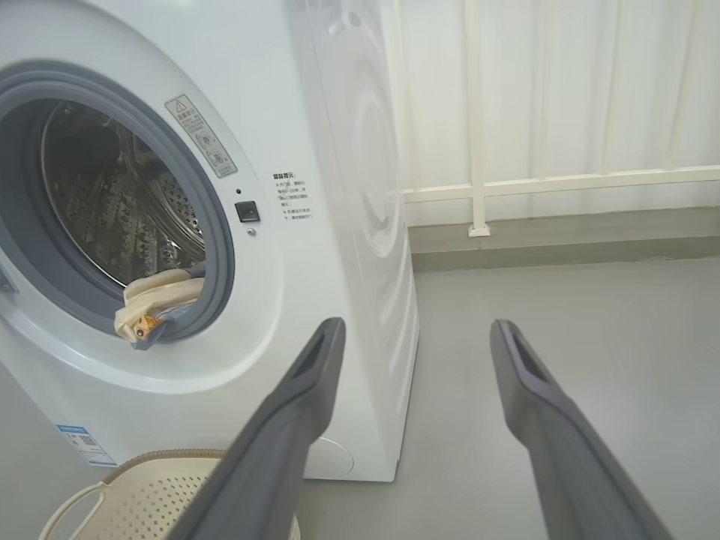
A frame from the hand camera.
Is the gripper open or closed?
The gripper is open.
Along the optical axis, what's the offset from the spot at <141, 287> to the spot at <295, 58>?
-22.9 cm.
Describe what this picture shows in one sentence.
A gripper with two grey fingers is in front of a white front-loading washing machine with its round door opening exposed and some fabric hanging at the rim, with a beige perforated basket below and a pale railing behind.
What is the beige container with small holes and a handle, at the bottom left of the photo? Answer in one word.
Basket
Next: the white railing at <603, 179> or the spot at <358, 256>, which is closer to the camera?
The spot at <358, 256>.
